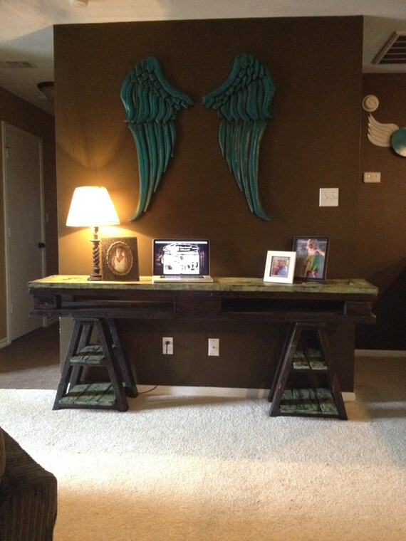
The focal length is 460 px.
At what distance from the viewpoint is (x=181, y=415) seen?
8.82ft

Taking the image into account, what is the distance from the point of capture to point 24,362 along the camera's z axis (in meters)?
3.79

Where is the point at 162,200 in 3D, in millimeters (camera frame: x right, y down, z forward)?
(-259, -443, 2920)

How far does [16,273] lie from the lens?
4.53 m

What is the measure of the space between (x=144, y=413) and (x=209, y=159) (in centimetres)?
159

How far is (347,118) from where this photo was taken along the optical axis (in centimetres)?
278

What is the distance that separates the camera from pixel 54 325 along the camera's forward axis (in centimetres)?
523

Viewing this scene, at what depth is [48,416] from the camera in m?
2.68

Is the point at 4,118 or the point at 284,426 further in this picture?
the point at 4,118

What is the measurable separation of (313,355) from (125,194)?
1.53 m

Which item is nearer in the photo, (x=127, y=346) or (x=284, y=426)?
(x=284, y=426)

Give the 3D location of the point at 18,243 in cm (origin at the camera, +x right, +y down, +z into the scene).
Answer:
(-183, -26, 458)

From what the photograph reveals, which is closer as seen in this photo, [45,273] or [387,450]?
[387,450]

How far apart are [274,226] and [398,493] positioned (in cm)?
158

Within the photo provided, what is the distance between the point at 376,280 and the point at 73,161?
263 cm

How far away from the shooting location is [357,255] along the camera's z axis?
3.93 metres

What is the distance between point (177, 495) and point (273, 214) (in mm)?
1692

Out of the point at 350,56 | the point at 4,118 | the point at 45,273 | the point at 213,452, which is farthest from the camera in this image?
the point at 45,273

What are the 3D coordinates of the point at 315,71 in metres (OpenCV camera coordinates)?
(0.68, -1.19, 2.77)

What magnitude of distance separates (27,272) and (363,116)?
3525 millimetres

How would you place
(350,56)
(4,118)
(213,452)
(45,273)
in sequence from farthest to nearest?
(45,273)
(4,118)
(350,56)
(213,452)

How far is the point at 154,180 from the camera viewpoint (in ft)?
9.45

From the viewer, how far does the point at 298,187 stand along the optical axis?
2848 mm
